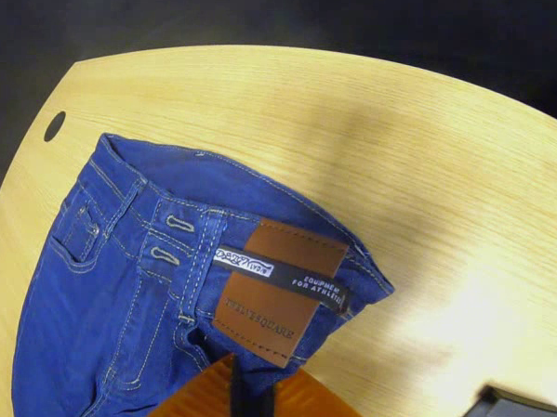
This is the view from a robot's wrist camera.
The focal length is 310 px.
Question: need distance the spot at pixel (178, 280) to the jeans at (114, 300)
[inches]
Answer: 2.3 inches

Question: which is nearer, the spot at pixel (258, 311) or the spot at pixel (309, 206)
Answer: The spot at pixel (258, 311)

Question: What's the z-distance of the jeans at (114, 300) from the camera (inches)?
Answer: 6.4 inches

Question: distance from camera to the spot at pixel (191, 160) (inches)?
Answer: 7.1 inches

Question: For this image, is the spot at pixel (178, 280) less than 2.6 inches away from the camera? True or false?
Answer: False

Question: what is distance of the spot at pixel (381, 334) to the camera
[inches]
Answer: 4.7 inches

